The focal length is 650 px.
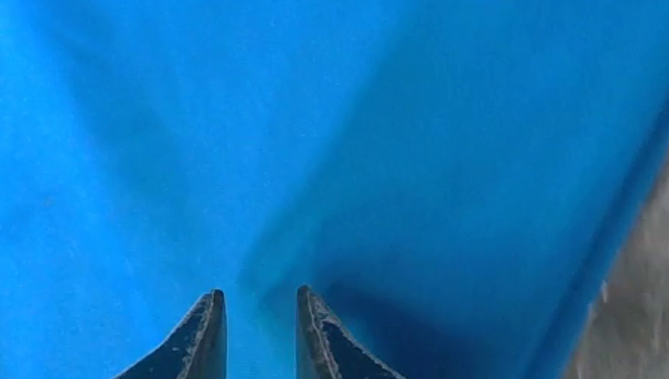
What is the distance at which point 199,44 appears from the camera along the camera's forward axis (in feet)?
0.521

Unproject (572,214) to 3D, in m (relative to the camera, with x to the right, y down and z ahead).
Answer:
(0.045, 0.005, 0.129)

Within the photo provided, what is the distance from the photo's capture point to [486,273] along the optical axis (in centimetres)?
13.6

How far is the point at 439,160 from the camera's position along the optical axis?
0.449 feet

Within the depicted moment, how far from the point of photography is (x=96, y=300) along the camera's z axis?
184 mm

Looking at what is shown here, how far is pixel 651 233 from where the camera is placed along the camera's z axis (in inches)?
5.01

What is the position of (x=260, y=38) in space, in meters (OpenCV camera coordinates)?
(-0.018, -0.035, 0.152)

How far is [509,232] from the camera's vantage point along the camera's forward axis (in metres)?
0.133

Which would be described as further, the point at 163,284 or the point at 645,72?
the point at 163,284

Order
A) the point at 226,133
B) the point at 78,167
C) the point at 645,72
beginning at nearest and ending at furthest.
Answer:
the point at 645,72 < the point at 226,133 < the point at 78,167

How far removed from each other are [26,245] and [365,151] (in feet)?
0.391

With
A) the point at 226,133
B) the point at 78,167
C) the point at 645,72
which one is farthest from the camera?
the point at 78,167

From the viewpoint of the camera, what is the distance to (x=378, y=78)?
0.141 meters

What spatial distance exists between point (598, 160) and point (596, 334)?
3.5cm

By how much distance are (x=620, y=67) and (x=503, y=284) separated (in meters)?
0.046

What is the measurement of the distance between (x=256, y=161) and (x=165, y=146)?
0.028 metres

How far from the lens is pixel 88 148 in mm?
176

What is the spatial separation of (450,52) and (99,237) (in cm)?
10.9

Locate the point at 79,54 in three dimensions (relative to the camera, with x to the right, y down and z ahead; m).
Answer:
(-0.070, -0.037, 0.173)

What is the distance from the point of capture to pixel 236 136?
158 millimetres

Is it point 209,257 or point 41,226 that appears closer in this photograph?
point 209,257

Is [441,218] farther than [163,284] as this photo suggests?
No
